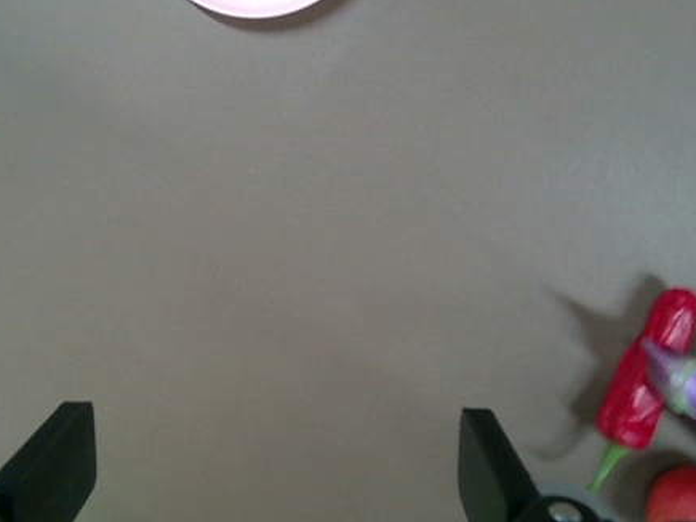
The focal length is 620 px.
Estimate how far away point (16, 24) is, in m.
0.523
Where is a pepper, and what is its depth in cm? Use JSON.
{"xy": [634, 405], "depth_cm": 47.5}
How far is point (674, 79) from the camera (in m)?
0.476
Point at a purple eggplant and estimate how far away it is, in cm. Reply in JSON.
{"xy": [687, 381], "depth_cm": 43.2}
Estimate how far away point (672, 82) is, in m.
0.477
